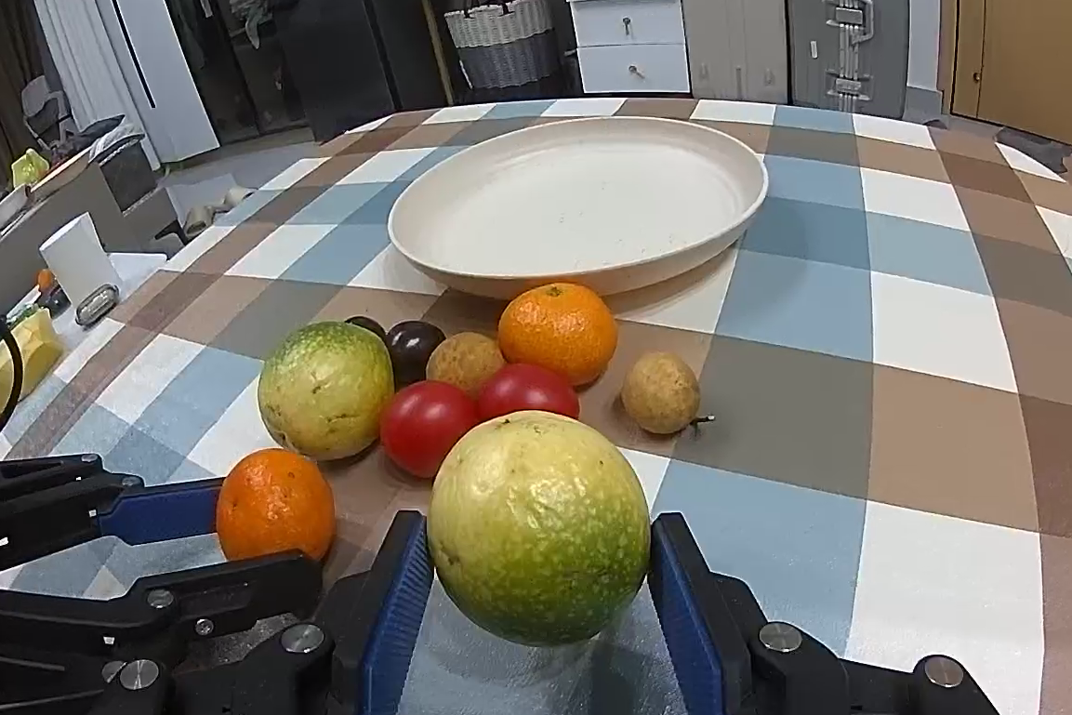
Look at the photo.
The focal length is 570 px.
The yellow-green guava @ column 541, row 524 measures 4cm across.
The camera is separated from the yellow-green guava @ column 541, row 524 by 10cm.
